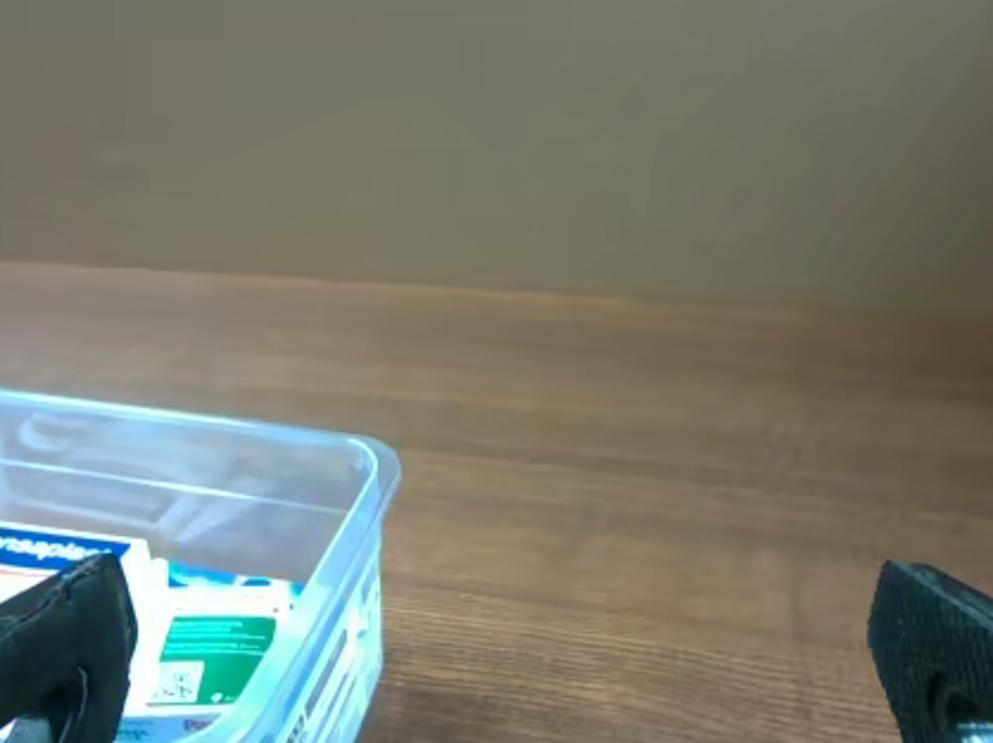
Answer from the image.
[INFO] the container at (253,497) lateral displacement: Left: 11 cm
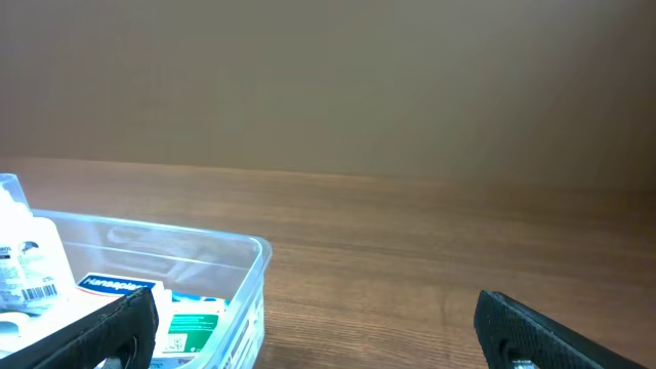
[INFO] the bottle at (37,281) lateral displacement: Left: 26 cm
